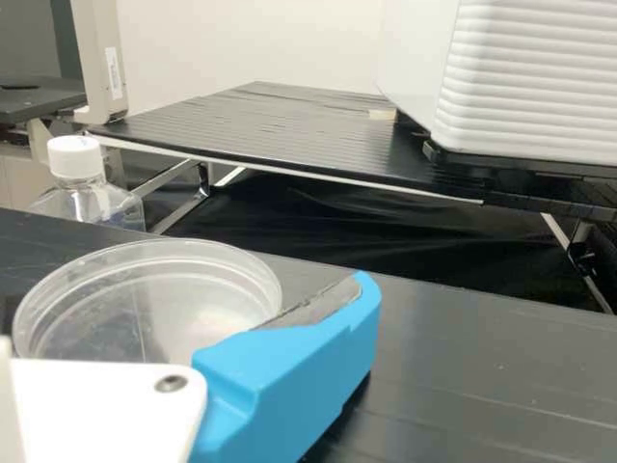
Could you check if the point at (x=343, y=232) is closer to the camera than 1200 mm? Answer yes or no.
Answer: Yes.
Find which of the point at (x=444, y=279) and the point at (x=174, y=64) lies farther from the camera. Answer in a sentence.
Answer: Of the point at (x=444, y=279) and the point at (x=174, y=64), the one farther from the camera is the point at (x=174, y=64).
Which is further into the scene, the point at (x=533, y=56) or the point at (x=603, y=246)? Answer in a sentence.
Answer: Between the point at (x=533, y=56) and the point at (x=603, y=246), the more distant from the lens is the point at (x=603, y=246).
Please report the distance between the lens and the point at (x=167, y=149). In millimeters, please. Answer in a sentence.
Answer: Looking through the camera, the point at (x=167, y=149) is about 447 mm away.
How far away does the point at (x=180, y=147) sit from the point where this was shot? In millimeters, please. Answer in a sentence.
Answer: The camera is separated from the point at (x=180, y=147) by 440 mm.
